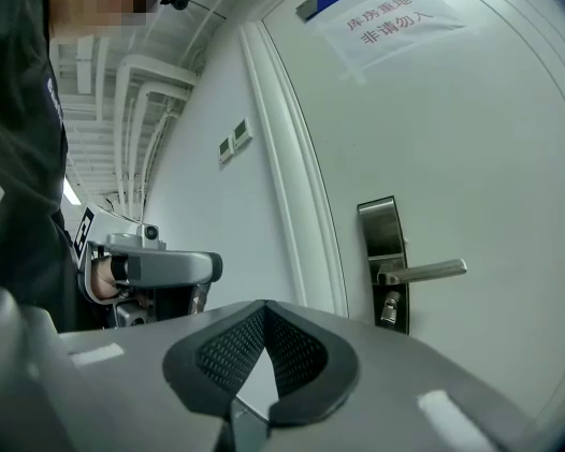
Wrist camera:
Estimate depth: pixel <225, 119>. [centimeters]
57.7 centimeters
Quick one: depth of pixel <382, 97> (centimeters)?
24.0 centimeters
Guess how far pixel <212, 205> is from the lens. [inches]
26.7 inches
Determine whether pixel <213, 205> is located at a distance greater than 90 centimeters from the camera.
no
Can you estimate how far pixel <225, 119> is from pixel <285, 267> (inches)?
24.6 inches
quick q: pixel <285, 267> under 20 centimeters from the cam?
no
